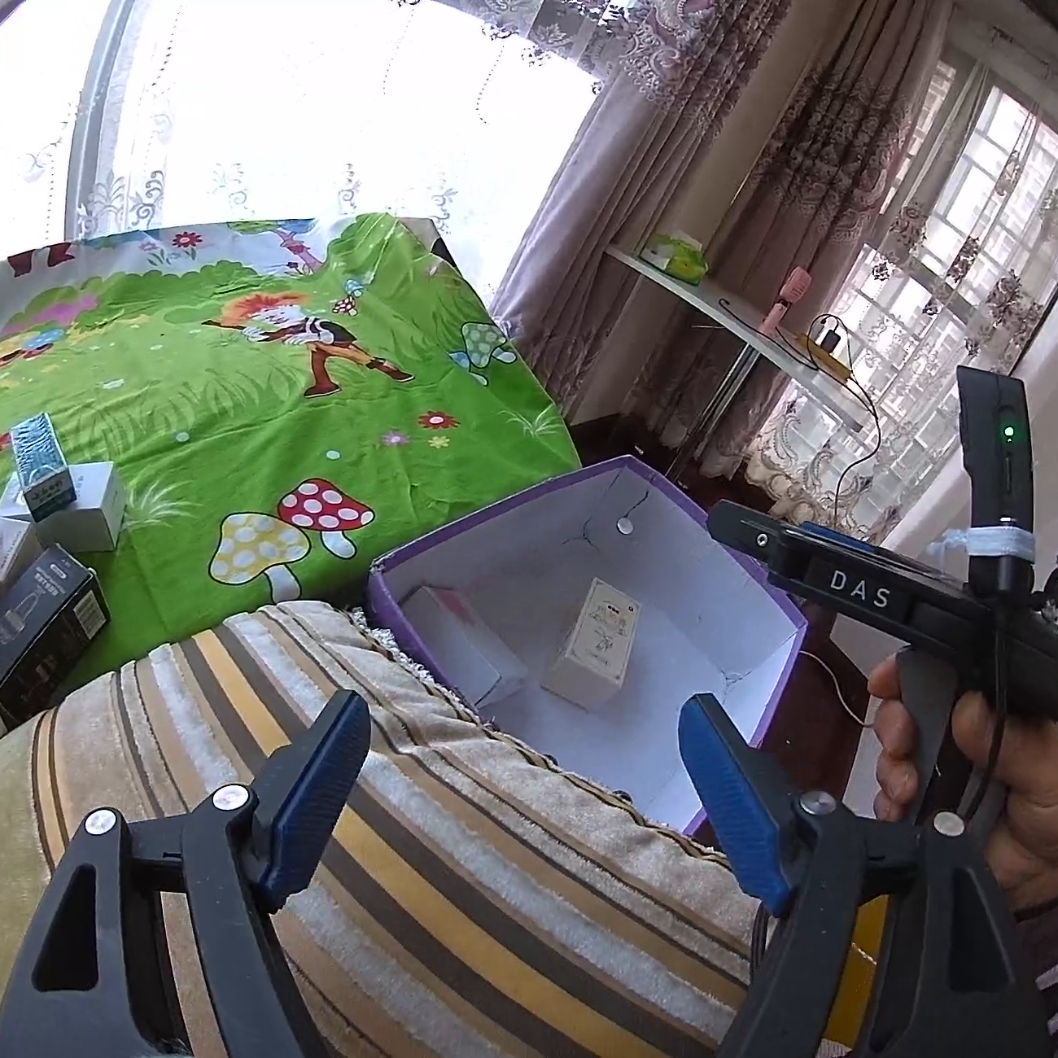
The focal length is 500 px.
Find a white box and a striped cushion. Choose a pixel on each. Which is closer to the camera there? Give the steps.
White box: at (587, 670), depth ≈ 37.2 cm
Striped cushion: at (487, 902), depth ≈ 11.1 cm
Depths: 11.1 < 37.2
Closer to the camera: striped cushion
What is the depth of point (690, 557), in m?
0.477
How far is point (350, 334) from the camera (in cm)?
48.1
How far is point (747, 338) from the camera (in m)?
0.853
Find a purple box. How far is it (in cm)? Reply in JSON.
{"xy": [714, 630], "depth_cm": 48.2}
